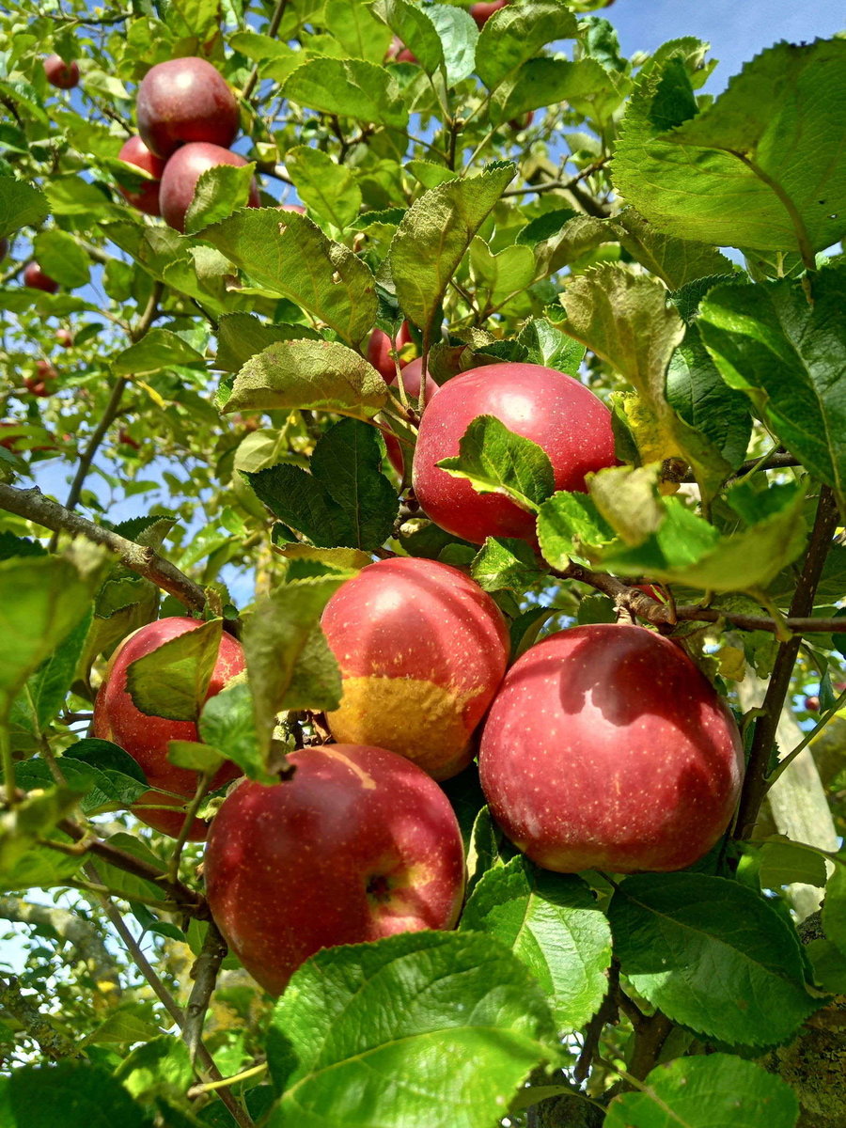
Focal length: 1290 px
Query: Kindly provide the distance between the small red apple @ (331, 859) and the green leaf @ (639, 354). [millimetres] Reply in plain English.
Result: The Euclidean distance from the small red apple @ (331, 859) to the green leaf @ (639, 354) measures 169 mm.
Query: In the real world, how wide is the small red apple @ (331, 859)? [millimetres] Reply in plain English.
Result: The span of the small red apple @ (331, 859) from edge to edge is 74 mm.
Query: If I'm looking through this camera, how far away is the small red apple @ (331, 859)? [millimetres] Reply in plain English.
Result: In this image, the depth of the small red apple @ (331, 859) is roughly 361 mm.
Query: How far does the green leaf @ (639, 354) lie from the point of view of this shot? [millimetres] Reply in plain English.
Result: The depth of the green leaf @ (639, 354) is 373 mm.
